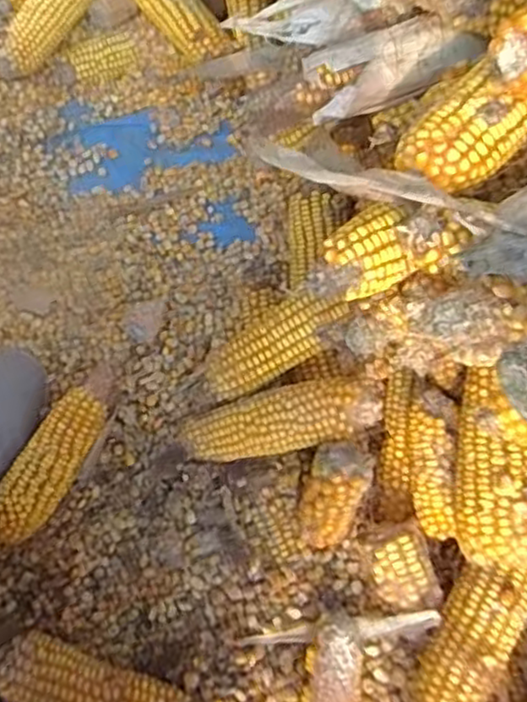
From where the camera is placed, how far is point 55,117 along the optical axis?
67.4cm

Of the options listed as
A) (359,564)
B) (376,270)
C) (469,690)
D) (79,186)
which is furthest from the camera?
(79,186)

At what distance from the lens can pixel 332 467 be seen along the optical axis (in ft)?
1.674

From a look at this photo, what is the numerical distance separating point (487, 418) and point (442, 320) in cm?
6.3

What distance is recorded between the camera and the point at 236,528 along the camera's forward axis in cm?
56.6

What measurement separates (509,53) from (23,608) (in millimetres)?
551

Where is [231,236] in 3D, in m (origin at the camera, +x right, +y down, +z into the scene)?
(-0.032, -0.115, 0.673)

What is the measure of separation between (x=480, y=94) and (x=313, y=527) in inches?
13.03

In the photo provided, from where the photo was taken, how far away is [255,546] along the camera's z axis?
564mm

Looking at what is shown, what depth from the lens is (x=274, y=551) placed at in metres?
0.561

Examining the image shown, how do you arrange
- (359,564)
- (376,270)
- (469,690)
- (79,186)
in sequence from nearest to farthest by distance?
(376,270) < (469,690) < (359,564) < (79,186)

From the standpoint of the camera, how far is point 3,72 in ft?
2.113

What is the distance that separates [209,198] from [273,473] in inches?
11.14

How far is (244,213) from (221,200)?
0.027 meters

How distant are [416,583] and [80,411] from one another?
283mm

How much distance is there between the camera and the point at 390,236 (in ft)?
1.335

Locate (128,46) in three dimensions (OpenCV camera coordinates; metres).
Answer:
(-0.142, -0.321, 0.680)

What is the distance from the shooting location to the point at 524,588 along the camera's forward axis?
48.6cm

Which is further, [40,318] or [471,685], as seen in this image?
[40,318]

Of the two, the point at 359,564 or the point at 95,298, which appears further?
the point at 95,298

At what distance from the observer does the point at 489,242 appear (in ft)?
1.132

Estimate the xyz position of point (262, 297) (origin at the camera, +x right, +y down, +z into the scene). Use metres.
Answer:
(-0.002, -0.049, 0.614)
